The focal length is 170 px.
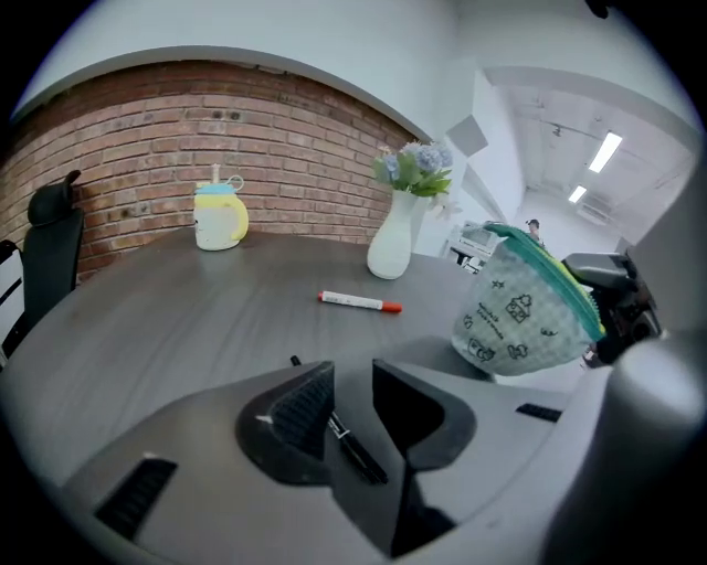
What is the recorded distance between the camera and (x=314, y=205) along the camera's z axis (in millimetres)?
783

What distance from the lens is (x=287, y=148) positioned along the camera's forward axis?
57.9cm

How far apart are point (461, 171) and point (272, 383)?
1564 millimetres

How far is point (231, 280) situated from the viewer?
0.265m

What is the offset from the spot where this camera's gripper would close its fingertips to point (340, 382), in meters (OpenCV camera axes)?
(-0.022, 0.052, 0.048)

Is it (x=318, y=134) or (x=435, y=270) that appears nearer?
(x=435, y=270)

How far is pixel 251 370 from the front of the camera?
14.5 centimetres

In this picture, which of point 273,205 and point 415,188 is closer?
point 415,188

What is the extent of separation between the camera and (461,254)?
1.338m

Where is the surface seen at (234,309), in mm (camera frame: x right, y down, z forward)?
(-173, 41, 210)

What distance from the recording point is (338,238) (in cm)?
96.1

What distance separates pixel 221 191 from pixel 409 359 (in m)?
0.509

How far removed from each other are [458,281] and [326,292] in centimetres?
45.0

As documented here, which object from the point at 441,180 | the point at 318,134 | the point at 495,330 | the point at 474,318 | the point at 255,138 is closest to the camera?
the point at 495,330

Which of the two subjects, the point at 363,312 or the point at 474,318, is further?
the point at 363,312

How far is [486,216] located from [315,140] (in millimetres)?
3026

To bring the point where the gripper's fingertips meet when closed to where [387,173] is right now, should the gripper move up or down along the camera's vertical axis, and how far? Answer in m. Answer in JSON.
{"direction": "up", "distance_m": 0.266}

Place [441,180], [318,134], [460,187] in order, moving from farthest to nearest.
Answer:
[460,187]
[318,134]
[441,180]

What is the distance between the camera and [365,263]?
464 millimetres

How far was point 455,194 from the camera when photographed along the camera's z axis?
110.7cm

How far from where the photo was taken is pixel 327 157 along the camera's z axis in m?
0.693

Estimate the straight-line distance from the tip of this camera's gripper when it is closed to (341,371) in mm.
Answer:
79

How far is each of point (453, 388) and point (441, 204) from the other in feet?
1.139

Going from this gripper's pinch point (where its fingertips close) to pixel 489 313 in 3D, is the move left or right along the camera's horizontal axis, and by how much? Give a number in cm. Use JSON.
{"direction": "right", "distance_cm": 14.6}

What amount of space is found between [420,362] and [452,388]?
15.6 centimetres

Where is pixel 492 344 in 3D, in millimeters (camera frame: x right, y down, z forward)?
(163, 76, 158)

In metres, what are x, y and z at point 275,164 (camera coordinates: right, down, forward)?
(-0.336, -0.496, 0.588)
